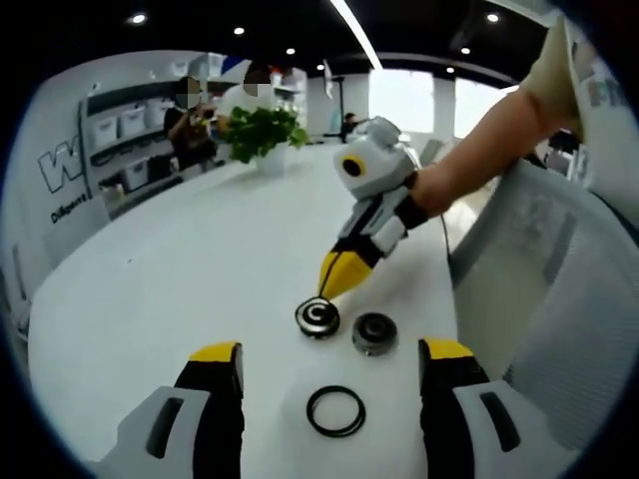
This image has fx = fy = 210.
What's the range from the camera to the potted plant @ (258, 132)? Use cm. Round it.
67
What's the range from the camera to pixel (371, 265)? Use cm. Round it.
19
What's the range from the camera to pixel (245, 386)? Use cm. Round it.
15
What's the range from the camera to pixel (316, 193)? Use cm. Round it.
57
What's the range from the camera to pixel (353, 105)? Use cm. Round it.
428
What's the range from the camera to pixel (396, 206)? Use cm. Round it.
19
